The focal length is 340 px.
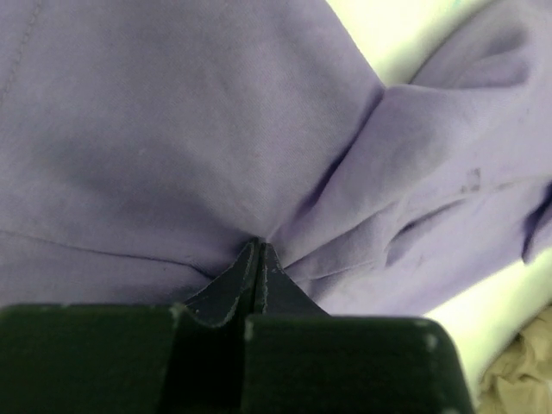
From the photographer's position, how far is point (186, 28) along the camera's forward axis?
0.10 metres

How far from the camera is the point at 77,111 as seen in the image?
96 mm

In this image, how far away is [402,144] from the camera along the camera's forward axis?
0.15 m

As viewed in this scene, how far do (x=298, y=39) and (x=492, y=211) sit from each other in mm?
215

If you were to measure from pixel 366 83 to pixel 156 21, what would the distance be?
8.4 centimetres

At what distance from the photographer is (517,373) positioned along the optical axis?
19.57 inches

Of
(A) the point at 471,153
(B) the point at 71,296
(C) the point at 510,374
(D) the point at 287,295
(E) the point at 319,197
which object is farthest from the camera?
(C) the point at 510,374

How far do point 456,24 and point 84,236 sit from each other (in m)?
0.18

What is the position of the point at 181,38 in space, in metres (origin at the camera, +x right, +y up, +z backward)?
(-0.028, 0.051, -0.099)

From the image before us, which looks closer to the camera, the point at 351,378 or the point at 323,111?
the point at 351,378

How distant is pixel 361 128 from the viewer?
15.1 centimetres

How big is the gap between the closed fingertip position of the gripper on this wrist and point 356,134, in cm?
6.6

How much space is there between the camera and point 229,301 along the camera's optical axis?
0.269 ft

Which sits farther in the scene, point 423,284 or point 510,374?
point 510,374

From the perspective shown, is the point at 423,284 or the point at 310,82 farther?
the point at 423,284

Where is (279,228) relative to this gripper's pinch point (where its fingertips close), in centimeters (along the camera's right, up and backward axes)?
(0.8, 0.9, -0.6)

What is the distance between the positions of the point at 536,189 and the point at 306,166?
0.24 m

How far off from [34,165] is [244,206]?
70 millimetres

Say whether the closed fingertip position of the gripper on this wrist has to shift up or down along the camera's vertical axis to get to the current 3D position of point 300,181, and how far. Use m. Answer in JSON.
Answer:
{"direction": "up", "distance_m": 0.030}

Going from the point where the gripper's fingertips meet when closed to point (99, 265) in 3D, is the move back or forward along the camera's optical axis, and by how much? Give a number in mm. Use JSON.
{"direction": "back", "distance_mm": 29}

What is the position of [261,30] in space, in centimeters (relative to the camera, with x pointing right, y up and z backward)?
(-0.4, 5.8, -10.9)

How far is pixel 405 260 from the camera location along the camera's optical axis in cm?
21.8

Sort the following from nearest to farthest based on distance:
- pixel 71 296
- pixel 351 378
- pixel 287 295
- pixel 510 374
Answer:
pixel 351 378
pixel 287 295
pixel 71 296
pixel 510 374

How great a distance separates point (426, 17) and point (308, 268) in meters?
0.13

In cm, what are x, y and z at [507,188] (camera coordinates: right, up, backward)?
(17.1, 1.5, -24.5)

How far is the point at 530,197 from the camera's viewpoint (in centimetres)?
27.3

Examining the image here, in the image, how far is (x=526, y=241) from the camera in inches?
12.37
